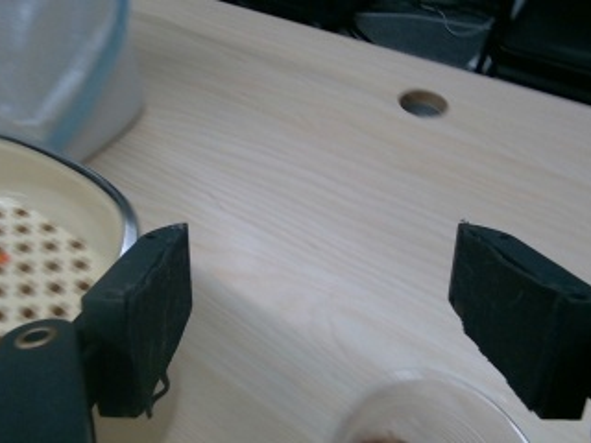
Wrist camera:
**So how far away from us is point (220,218) in this picture?
1: 31.1 centimeters 2: 15.7 centimeters 3: 4.0 centimeters 4: 7.9 centimeters**
1

**Give the depth of the small cup at (425,412) relative to the camera.
1: 10.9 centimeters 2: 22.4 centimeters**
2

**How far from the camera would you say point (327,155) is?
1: 20.3 centimeters 2: 35.9 centimeters 3: 63.5 centimeters**
2

**From this vantage point, how far off is point (130,294)?
1: 1.7 centimeters 2: 6.7 centimeters 3: 0.8 centimeters 4: 3.3 centimeters**
2

**Are the camera and point (394,298) separated by more than 42 centimeters?
1: Yes 2: No**
2

